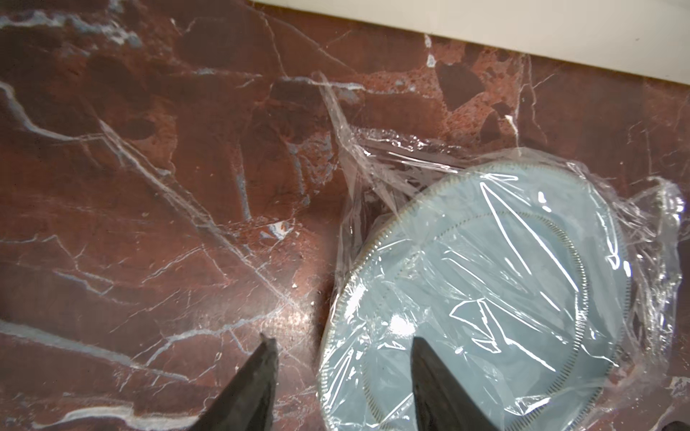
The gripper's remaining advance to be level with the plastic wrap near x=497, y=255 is 6 cm.
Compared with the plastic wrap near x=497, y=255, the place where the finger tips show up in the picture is lower.
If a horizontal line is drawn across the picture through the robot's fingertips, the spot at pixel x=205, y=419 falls below it.
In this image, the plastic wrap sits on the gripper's right.
